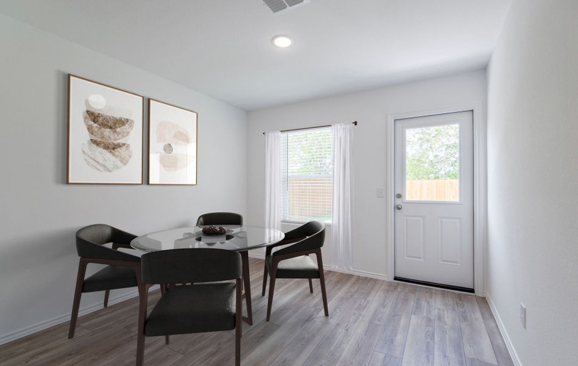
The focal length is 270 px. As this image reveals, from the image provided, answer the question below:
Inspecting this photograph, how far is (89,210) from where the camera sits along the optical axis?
2.60m

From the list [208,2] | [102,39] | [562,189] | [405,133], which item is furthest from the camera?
[405,133]

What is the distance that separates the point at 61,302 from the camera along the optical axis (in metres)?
2.41

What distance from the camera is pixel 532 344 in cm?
155

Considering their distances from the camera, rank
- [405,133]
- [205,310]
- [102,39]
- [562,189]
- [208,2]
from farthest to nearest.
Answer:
[405,133] → [102,39] → [208,2] → [205,310] → [562,189]

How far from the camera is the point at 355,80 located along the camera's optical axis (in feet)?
11.0

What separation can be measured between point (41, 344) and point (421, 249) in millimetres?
3777

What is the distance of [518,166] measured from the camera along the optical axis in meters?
1.82

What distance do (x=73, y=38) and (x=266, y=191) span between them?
9.57ft

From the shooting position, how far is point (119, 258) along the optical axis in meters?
2.04

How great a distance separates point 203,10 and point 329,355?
2.68 metres

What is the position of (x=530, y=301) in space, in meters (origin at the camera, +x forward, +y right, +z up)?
(1.59, 1.42, -0.69)

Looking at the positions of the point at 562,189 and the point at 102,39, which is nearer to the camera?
the point at 562,189

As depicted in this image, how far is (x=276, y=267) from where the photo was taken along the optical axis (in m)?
2.43

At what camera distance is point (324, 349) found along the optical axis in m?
2.01

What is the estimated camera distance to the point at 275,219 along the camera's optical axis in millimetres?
4336

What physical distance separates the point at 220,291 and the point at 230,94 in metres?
2.84

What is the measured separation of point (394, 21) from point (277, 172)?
2691mm

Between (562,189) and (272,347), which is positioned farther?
(272,347)

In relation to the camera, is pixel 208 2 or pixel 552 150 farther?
pixel 208 2

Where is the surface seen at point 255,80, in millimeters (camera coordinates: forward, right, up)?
(3334, -416, 1263)

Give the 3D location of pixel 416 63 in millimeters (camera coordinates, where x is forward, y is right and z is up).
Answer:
(2865, 1343, 1259)

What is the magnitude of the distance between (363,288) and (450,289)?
38.9 inches
